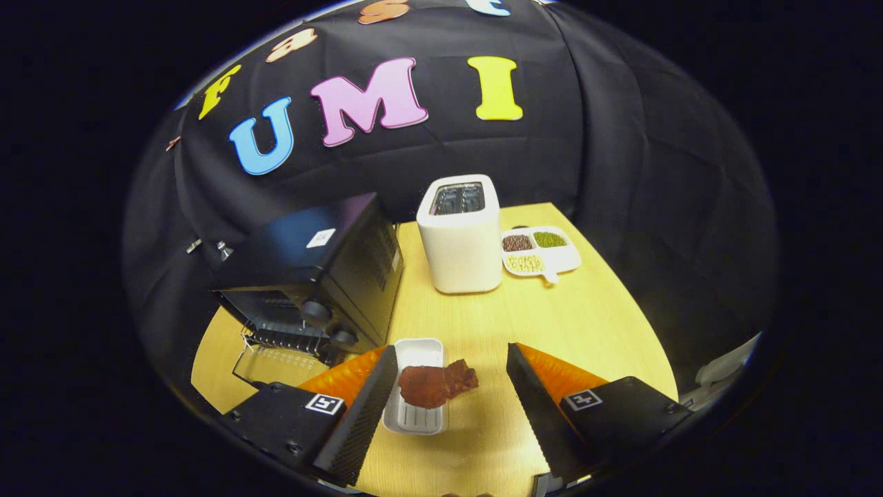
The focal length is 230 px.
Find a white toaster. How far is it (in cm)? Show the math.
Position in the image: (461, 235)
Edge pixels: (421, 237), (501, 231)
Size in the image = sqrt((501 - 421)^2 + (237 - 231)^2) = 80 px
True size ≈ 11.3 cm
Depth = focal length * true size / size in the image = 230 * 11.3 / 80 = 32.5 cm
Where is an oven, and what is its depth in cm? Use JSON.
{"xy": [316, 276], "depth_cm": 19.5}
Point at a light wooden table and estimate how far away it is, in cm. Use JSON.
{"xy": [594, 330], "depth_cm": 26.0}
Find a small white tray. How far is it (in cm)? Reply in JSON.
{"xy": [414, 417], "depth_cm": 20.2}
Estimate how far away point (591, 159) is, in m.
0.629
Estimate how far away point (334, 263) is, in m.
0.221
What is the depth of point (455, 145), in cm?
63.3
